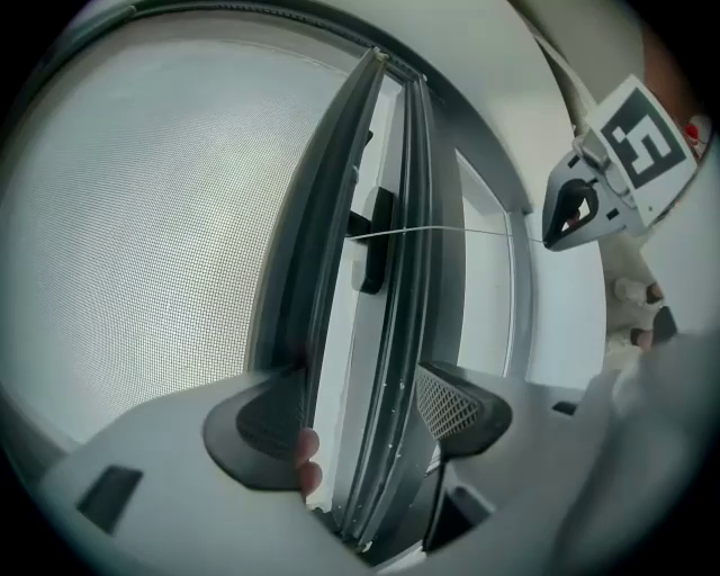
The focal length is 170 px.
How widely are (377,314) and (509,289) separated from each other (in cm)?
67.8

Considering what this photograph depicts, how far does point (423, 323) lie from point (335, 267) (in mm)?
79

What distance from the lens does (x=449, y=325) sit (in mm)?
151

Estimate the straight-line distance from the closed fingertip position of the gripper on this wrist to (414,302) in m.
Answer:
0.061

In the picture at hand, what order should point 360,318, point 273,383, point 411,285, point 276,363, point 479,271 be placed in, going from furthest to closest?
point 479,271 → point 360,318 → point 411,285 → point 276,363 → point 273,383

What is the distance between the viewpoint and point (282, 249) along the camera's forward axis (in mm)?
103

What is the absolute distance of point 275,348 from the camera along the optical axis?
9.8cm

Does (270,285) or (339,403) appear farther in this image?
(339,403)

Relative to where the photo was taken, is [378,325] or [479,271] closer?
[378,325]

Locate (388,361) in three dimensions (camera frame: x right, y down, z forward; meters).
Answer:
(0.023, 0.063, 0.132)

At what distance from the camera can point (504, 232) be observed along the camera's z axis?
0.559m

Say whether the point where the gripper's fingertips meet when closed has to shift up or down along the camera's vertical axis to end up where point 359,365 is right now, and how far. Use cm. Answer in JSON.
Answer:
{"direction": "down", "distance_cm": 2.5}

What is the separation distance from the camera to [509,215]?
55.4 cm

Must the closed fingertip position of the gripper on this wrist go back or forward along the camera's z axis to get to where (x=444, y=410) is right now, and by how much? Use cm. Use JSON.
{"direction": "back", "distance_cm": 2.7}

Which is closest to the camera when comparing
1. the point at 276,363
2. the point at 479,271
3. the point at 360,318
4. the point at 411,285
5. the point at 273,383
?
the point at 273,383

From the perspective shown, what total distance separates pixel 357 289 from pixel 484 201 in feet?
2.224

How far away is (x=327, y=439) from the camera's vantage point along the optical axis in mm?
155

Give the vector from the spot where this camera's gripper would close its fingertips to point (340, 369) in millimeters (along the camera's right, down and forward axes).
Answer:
(-30, 37, 60)

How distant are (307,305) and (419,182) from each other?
6.43 inches

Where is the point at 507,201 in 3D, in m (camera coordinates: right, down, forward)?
(0.587, -0.334, 0.511)

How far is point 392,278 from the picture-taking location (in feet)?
0.492

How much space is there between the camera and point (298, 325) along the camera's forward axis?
105 mm

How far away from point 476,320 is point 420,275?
41.0 centimetres

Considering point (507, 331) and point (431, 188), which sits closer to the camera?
point (431, 188)

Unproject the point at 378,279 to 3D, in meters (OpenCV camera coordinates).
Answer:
(0.016, -0.005, 0.154)

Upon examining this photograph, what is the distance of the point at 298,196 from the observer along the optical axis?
107 mm

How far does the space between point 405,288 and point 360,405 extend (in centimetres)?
11.9
